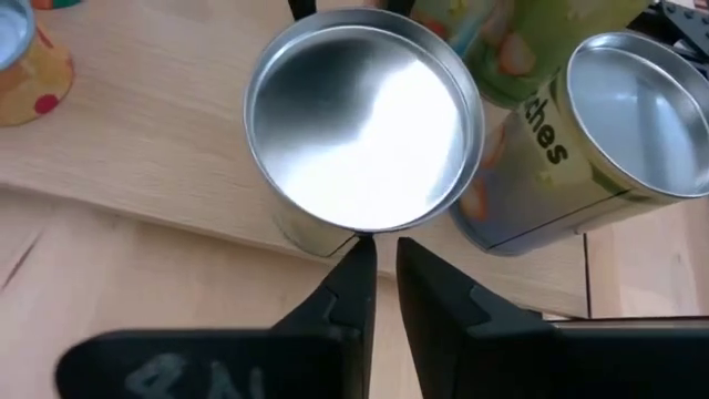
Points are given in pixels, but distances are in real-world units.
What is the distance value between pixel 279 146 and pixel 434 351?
63 millimetres

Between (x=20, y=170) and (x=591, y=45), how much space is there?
26.0 cm

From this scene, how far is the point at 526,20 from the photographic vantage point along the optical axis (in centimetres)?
19.1

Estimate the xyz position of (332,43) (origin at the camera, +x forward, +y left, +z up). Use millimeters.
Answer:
(110, 7, 48)

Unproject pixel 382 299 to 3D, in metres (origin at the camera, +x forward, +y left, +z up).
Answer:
(0.226, -0.017, -0.063)

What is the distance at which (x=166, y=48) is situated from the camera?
0.210 metres

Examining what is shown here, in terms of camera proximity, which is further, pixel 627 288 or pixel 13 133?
pixel 627 288

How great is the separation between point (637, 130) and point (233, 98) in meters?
0.193

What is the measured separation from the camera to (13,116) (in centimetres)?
17.4

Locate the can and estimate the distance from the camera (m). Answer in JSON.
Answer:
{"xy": [360, 140], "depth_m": 0.102}

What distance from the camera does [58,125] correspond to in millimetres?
182

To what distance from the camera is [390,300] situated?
226mm

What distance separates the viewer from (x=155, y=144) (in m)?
0.189

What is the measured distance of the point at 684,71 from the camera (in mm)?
139

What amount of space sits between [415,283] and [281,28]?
0.205 metres

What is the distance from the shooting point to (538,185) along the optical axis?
0.472ft

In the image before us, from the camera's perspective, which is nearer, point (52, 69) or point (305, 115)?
point (305, 115)

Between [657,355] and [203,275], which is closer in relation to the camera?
[657,355]
